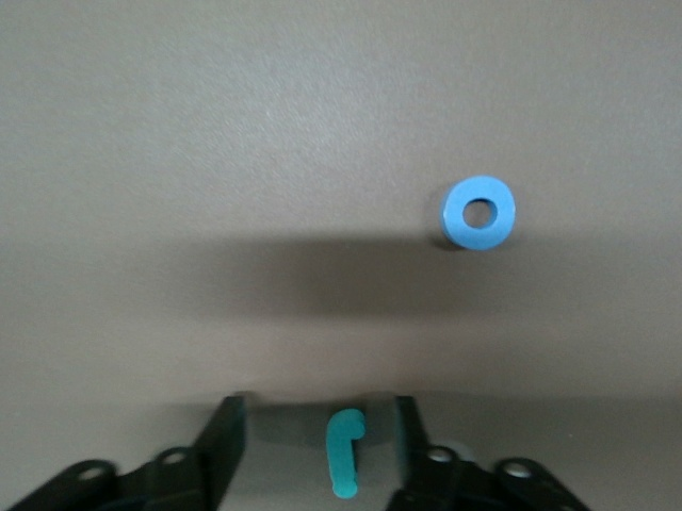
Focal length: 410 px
- Tell me the distance from the viewpoint to the point at (207, 445).
- 12cm
- Determine whether the point at (275, 81) is positioned at a distance of less than 9cm from the camera.
- No
- Depth to the point at (522, 377), please.
- 16cm
- please estimate depth for the point at (261, 152)
- 14cm
- Please report the distance between the lens and the point at (206, 397).
- 16cm
- how far between the point at (192, 474) and the point at (275, 81)
- 12cm
- Depth ordering question: the point at (192, 474) in front of the point at (509, 367) relative to the camera?
- Yes
